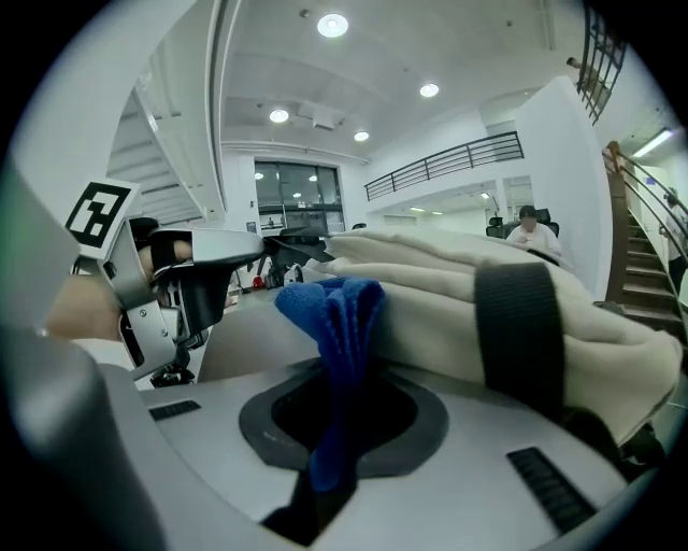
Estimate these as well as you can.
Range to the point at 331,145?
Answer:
Approximately 529.4 centimetres.
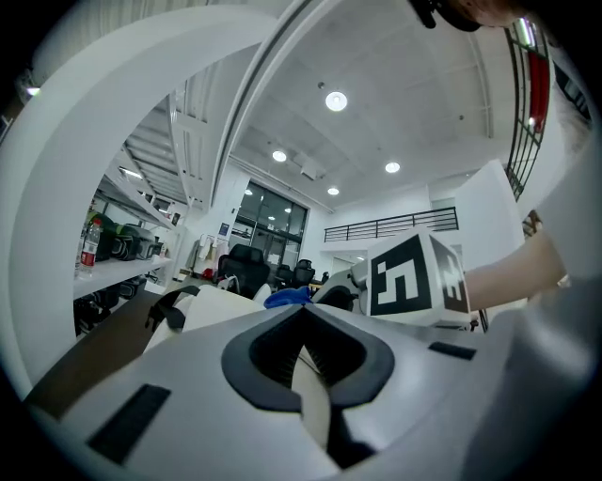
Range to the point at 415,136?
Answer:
Approximately 344.8 centimetres.
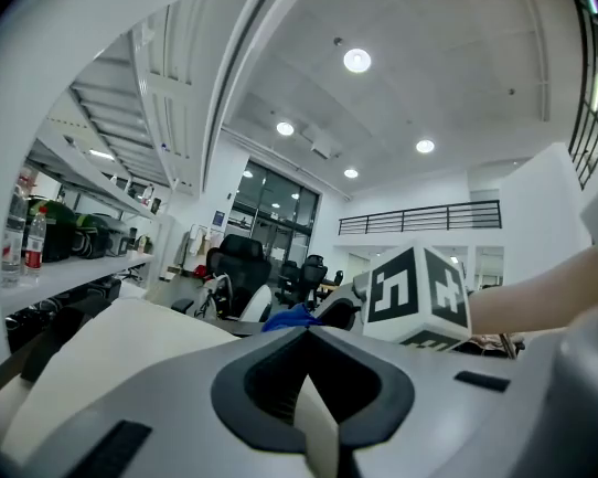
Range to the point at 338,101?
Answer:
Approximately 404.7 centimetres.
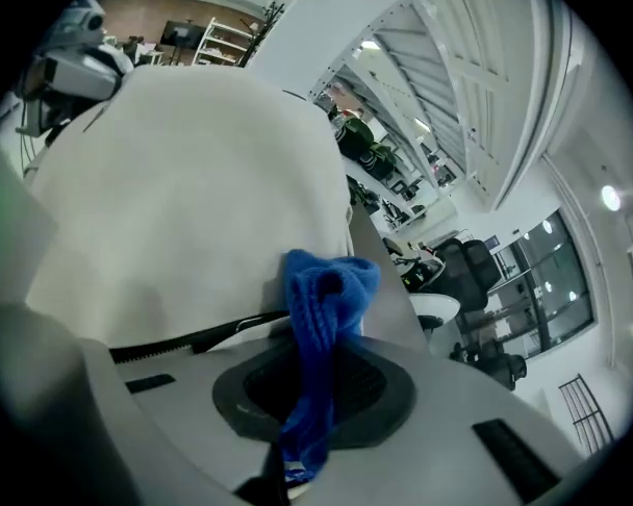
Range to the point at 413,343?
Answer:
Approximately 33.1 centimetres.
